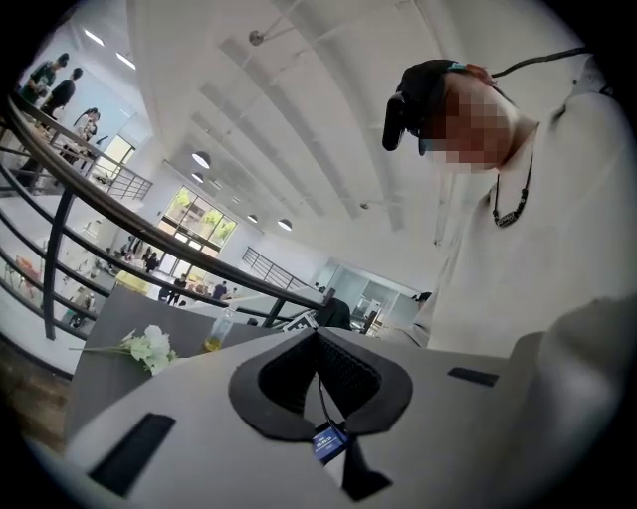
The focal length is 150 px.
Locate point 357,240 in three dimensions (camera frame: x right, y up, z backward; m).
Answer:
(1.341, 0.439, -4.727)

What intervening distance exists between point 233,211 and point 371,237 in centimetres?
595.6

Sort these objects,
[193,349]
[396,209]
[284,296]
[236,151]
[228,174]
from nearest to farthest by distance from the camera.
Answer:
1. [193,349]
2. [284,296]
3. [396,209]
4. [236,151]
5. [228,174]

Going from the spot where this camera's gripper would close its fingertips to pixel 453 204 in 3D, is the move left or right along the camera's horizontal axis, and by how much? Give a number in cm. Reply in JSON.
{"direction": "right", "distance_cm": 229.3}

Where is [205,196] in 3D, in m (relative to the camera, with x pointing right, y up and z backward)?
(-4.909, 2.561, -5.599)

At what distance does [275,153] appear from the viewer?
3757 mm

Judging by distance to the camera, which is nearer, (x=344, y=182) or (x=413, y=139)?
(x=413, y=139)

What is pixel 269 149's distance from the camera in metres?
3.618

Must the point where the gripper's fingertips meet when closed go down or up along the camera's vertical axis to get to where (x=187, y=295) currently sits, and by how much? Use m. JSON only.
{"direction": "down", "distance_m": 0.168}

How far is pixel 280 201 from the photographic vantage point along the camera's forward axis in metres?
5.583

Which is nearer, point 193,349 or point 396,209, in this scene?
point 193,349

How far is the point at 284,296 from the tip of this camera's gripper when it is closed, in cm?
103.3

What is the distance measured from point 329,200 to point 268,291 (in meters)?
4.262

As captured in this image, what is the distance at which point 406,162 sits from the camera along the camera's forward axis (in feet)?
7.027

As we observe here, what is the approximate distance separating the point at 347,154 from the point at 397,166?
104.1cm

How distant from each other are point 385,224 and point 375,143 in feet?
8.207

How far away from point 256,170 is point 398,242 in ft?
16.706

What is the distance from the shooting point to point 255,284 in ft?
2.906

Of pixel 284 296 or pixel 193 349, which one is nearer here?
pixel 193 349

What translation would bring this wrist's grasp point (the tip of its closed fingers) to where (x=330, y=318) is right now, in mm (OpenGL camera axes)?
(118, -499, -1106)

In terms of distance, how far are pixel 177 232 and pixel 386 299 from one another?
8.801 metres

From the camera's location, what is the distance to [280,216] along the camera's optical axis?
7092mm

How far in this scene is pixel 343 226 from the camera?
5221 mm

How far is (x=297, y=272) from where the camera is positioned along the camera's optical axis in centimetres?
558.3

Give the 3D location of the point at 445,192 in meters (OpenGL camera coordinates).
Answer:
(2.081, 0.991, -1.889)

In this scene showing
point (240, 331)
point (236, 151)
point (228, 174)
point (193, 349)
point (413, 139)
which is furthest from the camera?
point (228, 174)

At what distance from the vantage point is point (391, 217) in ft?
11.567
